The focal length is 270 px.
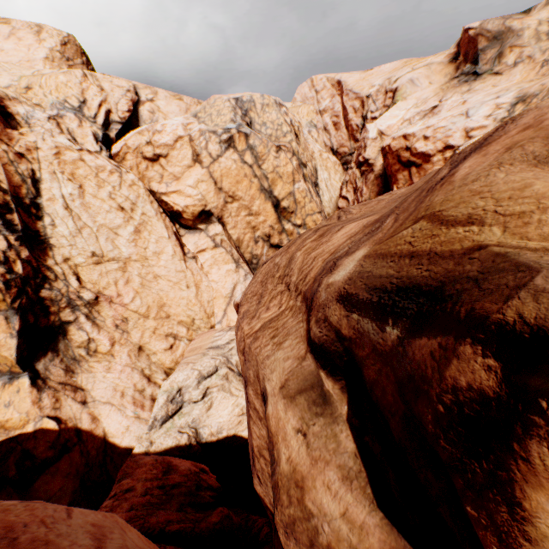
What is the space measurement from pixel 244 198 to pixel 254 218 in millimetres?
2280

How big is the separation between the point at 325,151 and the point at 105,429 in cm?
4132

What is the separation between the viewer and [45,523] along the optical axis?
11.9ft

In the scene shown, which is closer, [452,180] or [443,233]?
[443,233]

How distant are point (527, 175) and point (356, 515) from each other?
165 inches

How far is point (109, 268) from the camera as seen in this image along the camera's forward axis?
1956 centimetres

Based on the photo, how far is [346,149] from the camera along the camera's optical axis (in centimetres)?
4078

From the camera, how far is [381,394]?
3.07 m

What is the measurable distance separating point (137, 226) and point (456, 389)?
79.8ft

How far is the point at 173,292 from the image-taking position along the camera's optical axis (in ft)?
72.2

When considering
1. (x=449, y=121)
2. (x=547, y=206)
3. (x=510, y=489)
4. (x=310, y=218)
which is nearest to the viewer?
(x=510, y=489)

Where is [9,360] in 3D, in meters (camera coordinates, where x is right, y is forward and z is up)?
(-13.52, 14.02, -4.40)

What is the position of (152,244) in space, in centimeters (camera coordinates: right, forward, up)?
(-1003, 2253, 243)

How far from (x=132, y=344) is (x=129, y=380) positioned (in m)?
2.47

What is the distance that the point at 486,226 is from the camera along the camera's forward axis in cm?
244

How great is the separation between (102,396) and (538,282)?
1964 cm

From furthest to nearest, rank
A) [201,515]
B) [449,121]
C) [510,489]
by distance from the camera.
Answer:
[449,121] > [201,515] > [510,489]

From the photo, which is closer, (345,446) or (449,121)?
(345,446)

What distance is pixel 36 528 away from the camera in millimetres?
3482

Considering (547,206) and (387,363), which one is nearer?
(547,206)

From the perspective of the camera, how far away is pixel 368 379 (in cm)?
338

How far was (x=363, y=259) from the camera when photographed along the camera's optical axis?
4484 mm

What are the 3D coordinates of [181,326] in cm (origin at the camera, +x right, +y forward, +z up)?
(-727, 2144, -405)
